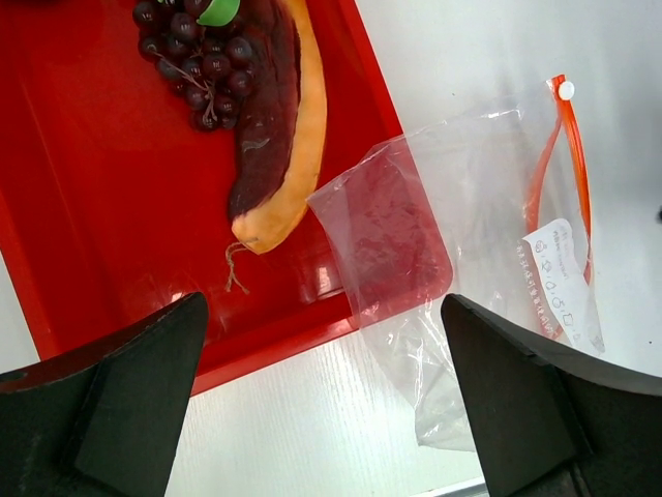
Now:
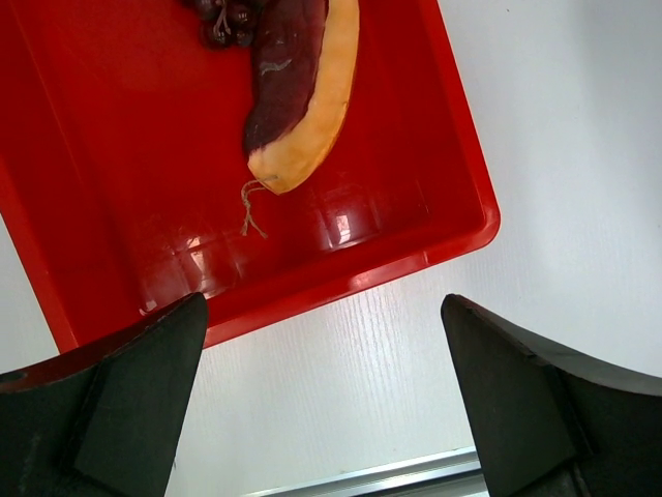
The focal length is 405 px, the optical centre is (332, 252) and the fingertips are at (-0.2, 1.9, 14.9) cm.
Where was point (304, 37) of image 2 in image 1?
[280, 120]
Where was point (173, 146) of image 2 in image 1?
[164, 214]
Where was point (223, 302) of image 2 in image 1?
[209, 353]
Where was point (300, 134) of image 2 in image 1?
[277, 201]
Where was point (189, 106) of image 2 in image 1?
[180, 178]
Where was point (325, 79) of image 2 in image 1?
[298, 154]
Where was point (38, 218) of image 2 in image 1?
[43, 280]
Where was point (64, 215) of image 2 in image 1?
[65, 277]
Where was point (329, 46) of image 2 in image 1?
[301, 127]
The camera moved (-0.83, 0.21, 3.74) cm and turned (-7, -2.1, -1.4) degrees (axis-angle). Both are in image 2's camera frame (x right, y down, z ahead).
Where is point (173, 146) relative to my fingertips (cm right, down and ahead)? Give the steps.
Match in image 1: (164, 214)
Lens distortion: small
Corrected for the turn = (164, 214) rotated by (7, 2.1, 1.4) degrees = (180, 160)
Disparity in y = 160 - 146 = 14 px
Pixels from centre = 160 - 252 = -92 px
Depth = (focal length × move down - pixels from centre × move ahead) / disparity = (405 × 0.21 - (-92) × 3.74) / 14 = (85.05 - (-344.08)) / 14 = 429.13 / 14 = 30.7 cm
Right of the camera ≈ -12.2 cm
Down from the camera ≈ -8.1 cm
Offset = (right, down, depth) - fingertips = (-12.2, -8.1, 30.7) - (-0.2, 1.9, 14.9) = (-12.0, -10.0, 15.8) cm
Between the fingers? no
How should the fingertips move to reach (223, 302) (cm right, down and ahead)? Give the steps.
Match in image 1: (209, 353)
Lens distortion: small
Corrected for the turn = (209, 353) rotated by (7, 2.1, 1.4) degrees = (226, 298)
Disparity in y = 298 - 302 = -4 px, too small to triangulate
Depth by eye ≈ 29.5 cm
Right of the camera = (x - centre x) × depth / focal length = (223 - 332) × 29.5 / 405 = -7.9 cm
Down from the camera = (y - centre y) × depth / focal length = (302 - 252) × 29.5 / 405 = 3.6 cm
Offset = (right, down, depth) - fingertips = (-7.9, 3.6, 29.5) - (-0.2, 1.9, 14.9) = (-7.7, 1.7, 14.6) cm
Between the fingers? no
